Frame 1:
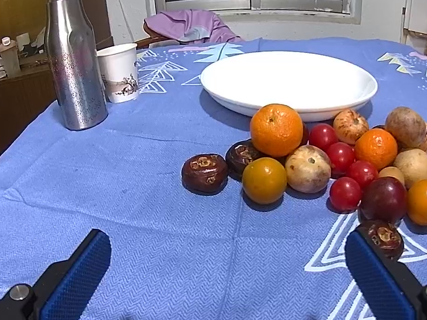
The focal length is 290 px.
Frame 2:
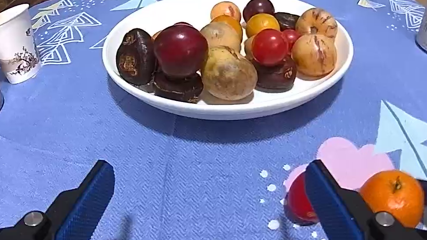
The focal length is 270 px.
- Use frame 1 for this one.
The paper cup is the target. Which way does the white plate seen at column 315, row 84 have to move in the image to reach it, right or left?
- Left
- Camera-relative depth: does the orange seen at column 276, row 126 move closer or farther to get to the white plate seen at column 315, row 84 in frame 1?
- Farther
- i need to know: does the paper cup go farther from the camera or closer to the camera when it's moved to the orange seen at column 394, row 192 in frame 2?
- Closer
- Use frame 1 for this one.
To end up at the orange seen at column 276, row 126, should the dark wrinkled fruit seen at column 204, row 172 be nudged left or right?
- Right
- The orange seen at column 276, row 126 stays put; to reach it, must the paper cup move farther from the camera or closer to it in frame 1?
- Closer
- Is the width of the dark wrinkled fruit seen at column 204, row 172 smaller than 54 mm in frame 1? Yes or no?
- Yes
